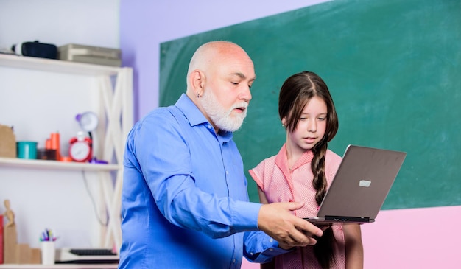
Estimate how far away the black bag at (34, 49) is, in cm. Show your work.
Opposite edges: (11, 47), (58, 51)
True span ≈ 28.4 cm
Apparent span = √((58 - 11)² + (51 - 47)²) = 47 px
Focal length ≈ 740 px
Depth = focal length · true span / apparent span = 740 · 28.4 / 47 = 447.1 cm
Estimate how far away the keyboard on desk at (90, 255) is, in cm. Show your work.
Opposite edges: (55, 256), (118, 256)
True span ≈ 37.9 cm
Apparent span = 118 - 55 = 63 px
Depth = focal length · true span / apparent span = 740 · 37.9 / 63 = 445.2 cm
